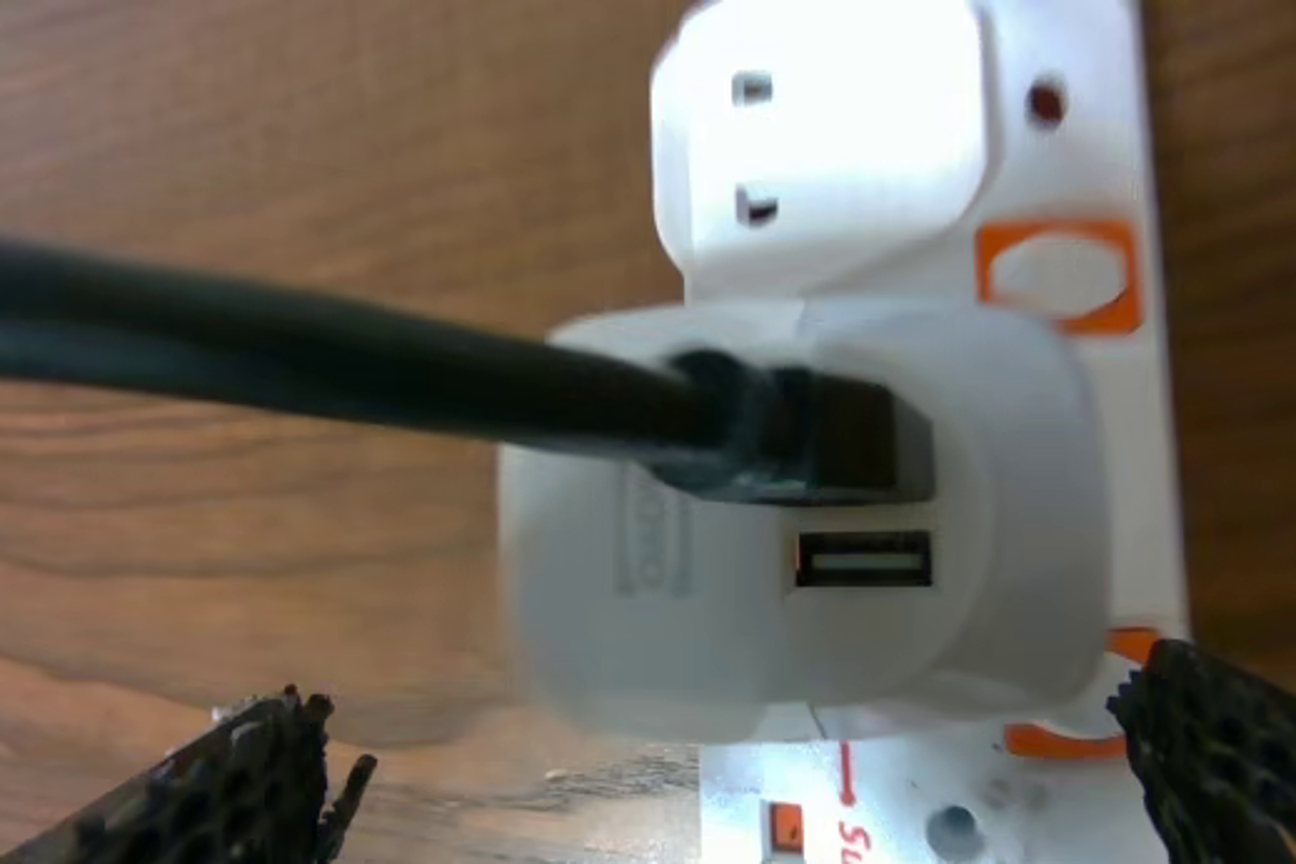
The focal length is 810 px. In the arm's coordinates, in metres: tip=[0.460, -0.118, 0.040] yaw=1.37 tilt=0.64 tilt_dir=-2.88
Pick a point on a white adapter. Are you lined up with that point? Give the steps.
White adapter: pixel (730, 623)
Spot straight below the gripper: (694, 743)
Error right in the image ≈ 0.008 m
Error up in the image ≈ 0.015 m
Image right, in the arm's axes = (cos(yaw), sin(yaw)) = (cos(1.37), sin(1.37)) = (0.199, 0.980)
Image up, in the arm's axes = (-sin(yaw), cos(yaw)) = (-0.980, 0.199)
Move = error right * image right + error up * image up = 0.008 * (0.199, 0.980) + 0.015 * (-0.980, 0.199) = (-0.013, 0.011) m
Goal = tip + move = (0.460, -0.118) + (-0.013, 0.011) = (0.447, -0.107) m
Distance to move = sqrt((-0.013)^2 + 0.011^2) = 0.017 m
Lined up (within 0.02 m)? 0.017 < 0.02, so yes
